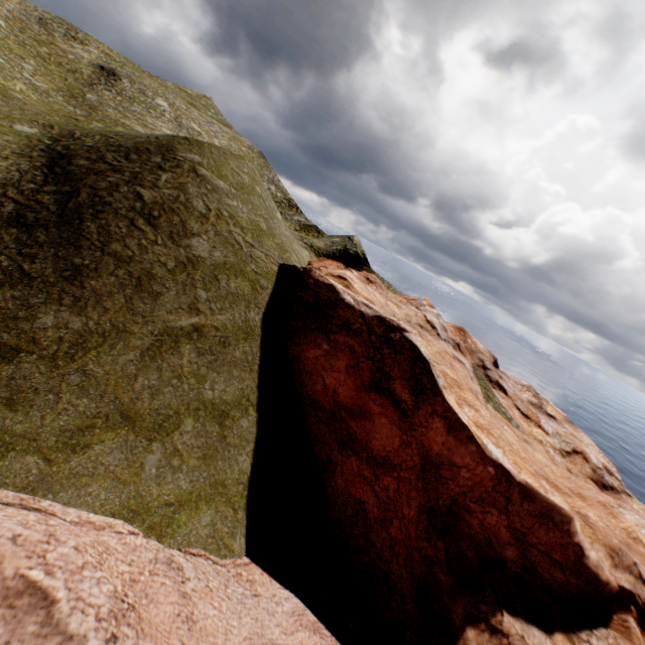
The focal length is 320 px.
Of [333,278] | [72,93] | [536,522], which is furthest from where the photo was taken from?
[72,93]

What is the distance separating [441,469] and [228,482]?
10.1 m

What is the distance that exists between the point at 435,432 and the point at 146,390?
13.3 meters

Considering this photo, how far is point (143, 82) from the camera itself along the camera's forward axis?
44.3 m

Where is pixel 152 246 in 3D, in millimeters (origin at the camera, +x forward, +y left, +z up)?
(16000, 8425, 3775)

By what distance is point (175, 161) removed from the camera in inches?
766

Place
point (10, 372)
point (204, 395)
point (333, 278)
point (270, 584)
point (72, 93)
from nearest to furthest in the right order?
1. point (10, 372)
2. point (270, 584)
3. point (204, 395)
4. point (333, 278)
5. point (72, 93)

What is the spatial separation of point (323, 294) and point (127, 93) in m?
41.0

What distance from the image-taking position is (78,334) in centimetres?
1270

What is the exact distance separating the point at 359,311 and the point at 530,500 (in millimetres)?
12843

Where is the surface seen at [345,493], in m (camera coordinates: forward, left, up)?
(16.31, -1.15, -8.64)

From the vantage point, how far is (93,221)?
15281 mm

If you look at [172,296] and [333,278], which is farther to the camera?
[333,278]

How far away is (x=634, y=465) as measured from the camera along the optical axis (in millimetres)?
77938

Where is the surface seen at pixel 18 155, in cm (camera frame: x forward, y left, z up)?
(1716, 1616, 887)

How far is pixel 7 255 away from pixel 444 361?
84.0 feet

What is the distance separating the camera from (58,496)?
10102 mm

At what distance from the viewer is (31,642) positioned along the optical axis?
6902mm

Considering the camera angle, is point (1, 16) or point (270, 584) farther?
point (1, 16)

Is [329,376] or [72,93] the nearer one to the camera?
[329,376]

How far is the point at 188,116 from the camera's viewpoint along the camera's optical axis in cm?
4578

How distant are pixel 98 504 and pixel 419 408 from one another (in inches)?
538

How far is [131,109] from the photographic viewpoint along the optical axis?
120ft
